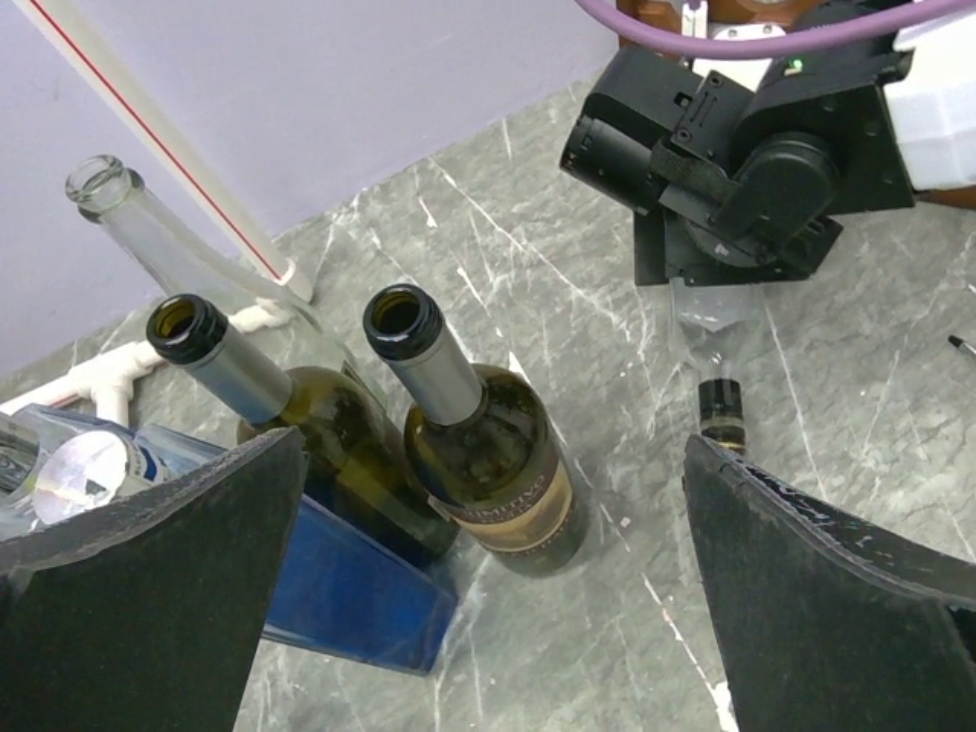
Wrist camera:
**Would you agree or disagree with calling it a mistake to say the dark bottle at (308, 397) is right of the gripper from the camera's view?**
Agree.

**A stop to keep the dark bottle at (308, 397) from being shoved away by the gripper should go on which side of the dark bottle at (308, 397), right or left, in the camera's view?**
Left.

